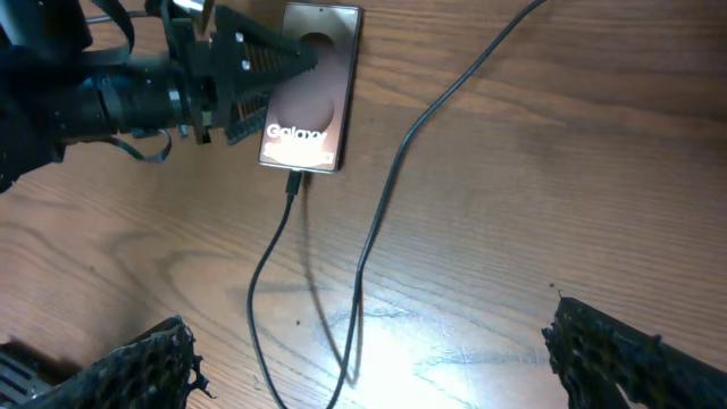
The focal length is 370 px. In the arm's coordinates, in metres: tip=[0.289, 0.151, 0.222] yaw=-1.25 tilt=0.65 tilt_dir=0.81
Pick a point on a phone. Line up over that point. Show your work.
Phone: pixel (303, 128)
Spot straight below the gripper: (452, 279)
Offset right in the image ~ -0.135 m
Offset up in the image ~ 0.139 m
Image right, in the arm's axes = (cos(yaw), sin(yaw)) = (cos(-1.25), sin(-1.25)) = (0.315, -0.949)
Image up, in the arm's axes = (-sin(yaw), cos(yaw)) = (0.949, 0.315)
Move = offset right * image right + offset up * image up = -0.135 * (0.315, -0.949) + 0.139 * (0.949, 0.315) = (0.089, 0.172) m
Target = tip + move = (0.289, 0.151) + (0.089, 0.172) = (0.378, 0.323) m
Distance to move = sqrt(0.089**2 + 0.172**2) = 0.194 m
Lined up already (within 0.02 m)? 0.194 >= 0.02, so no
